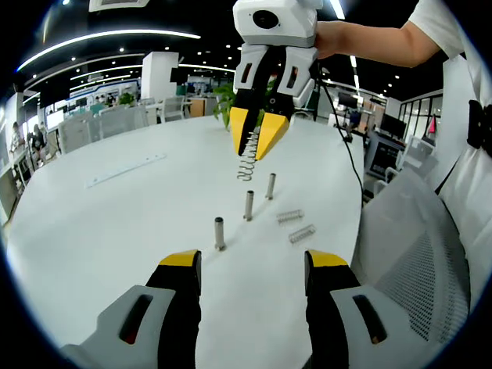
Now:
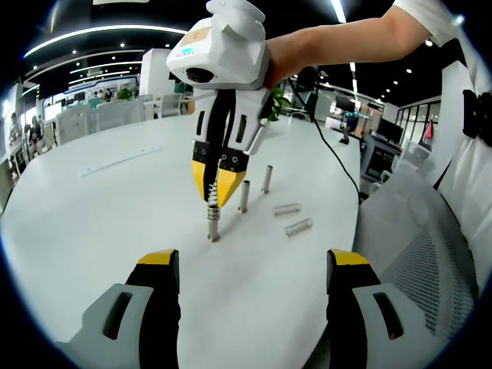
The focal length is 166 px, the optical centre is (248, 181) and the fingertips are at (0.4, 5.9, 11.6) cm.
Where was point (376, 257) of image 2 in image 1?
[376, 263]
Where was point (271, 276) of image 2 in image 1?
[274, 283]
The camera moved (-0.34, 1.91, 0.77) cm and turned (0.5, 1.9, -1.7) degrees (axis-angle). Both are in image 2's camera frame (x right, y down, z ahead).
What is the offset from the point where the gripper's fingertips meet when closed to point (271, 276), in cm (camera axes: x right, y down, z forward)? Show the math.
Same point in image 1: (274, 283)
Lens distortion: too large to triangulate
Depth ~ 18.1 cm
Right of the camera ~ 2.8 cm
Down from the camera ~ 11.9 cm
Offset = (right, down, depth) - fingertips = (2.8, 11.9, 18.1) - (0.4, 5.9, 11.6) = (2.4, 6.0, 6.5) cm
Between the fingers? no
